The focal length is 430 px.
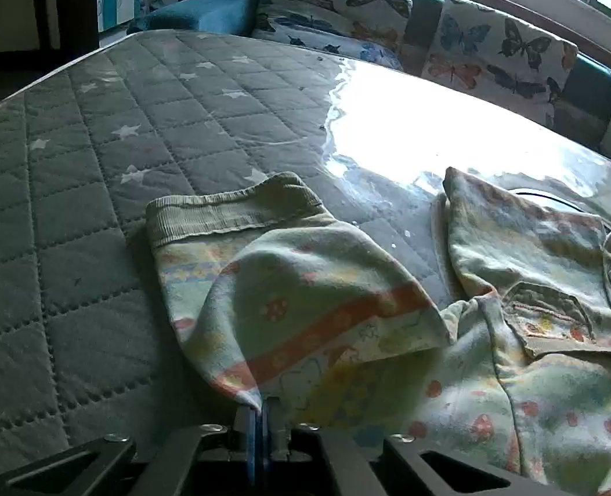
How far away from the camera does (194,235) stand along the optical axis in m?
0.234

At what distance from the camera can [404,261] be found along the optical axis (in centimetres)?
26.6

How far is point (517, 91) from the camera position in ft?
5.158

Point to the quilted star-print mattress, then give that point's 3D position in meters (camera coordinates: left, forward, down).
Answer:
[23, 256], at (0.166, 0.215, 0.001)

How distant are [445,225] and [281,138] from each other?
0.505 ft

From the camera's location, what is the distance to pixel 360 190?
318 millimetres

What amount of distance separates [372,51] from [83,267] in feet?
5.290

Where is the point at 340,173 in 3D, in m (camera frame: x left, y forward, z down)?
(-0.028, 0.332, -0.058)

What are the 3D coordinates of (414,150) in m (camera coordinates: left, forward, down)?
(-0.103, 0.388, -0.092)

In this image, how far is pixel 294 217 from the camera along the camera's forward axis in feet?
0.816

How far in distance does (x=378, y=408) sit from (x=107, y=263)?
0.533 feet

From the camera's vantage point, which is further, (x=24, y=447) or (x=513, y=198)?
(x=513, y=198)

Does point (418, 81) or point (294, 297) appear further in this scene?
point (418, 81)

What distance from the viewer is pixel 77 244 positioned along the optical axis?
0.230 m

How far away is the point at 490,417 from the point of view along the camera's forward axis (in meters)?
0.176

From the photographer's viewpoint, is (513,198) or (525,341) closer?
(525,341)

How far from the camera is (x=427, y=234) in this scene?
0.960ft

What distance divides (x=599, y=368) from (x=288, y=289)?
0.195 meters
